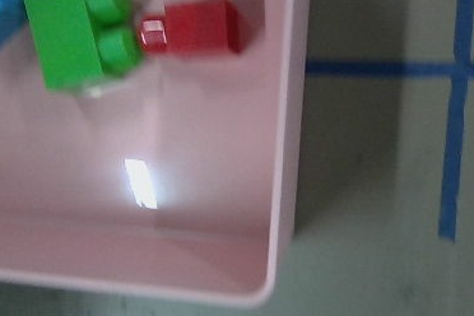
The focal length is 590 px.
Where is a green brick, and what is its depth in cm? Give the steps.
Location: (84, 40)
Opposite edges: (36, 44), (127, 20)
Size in the image = sqrt((127 - 36)^2 + (44 - 20)^2) = 94 px
Physical size: about 5.7 cm
Depth = focal length * physical size / size in the image = 590 * 5.7 / 94 = 35.8 cm
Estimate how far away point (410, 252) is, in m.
0.364
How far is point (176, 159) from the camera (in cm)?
38.7
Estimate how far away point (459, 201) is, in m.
0.356
